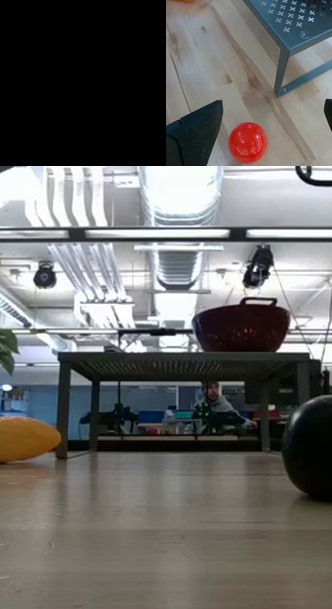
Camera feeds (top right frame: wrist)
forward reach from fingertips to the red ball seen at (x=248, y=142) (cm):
6
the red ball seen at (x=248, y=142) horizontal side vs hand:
left
